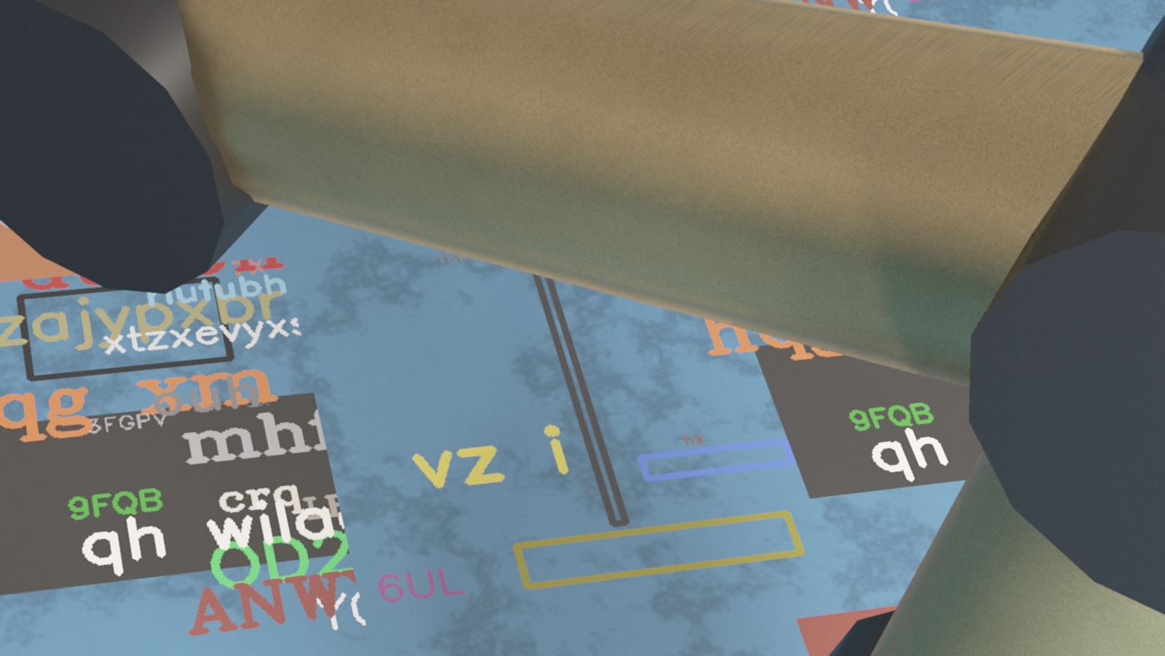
What depth does the camera see the spot at pixel (16, 241) at?
a: 63cm
b: 102cm
b

Next: the spot at pixel (84, 166) or the spot at pixel (1073, 171), which is closer to the camera?
a: the spot at pixel (84, 166)
b: the spot at pixel (1073, 171)
b

Is the spot at pixel (433, 449) further away from the camera than the spot at pixel (944, 195)?
a: Yes
b: No
a

Compute the depth of the spot at pixel (634, 166) in camera coordinates.
a: 58cm
b: 38cm
a

For this image, determine the depth of the spot at pixel (78, 116).
a: 71cm
b: 39cm
a

how far away is the spot at pixel (433, 449) from the spot at pixel (84, 166)
a: 28cm
b: 54cm
a

So how far is the spot at pixel (1073, 171) from the spot at pixel (944, 195)? No need to be exact.
3cm

Not the pixel distance, the real one: how far is the spot at pixel (634, 166) from the spot at pixel (78, 116)?
a: 19cm
b: 43cm
c: 29cm
d: 65cm
a

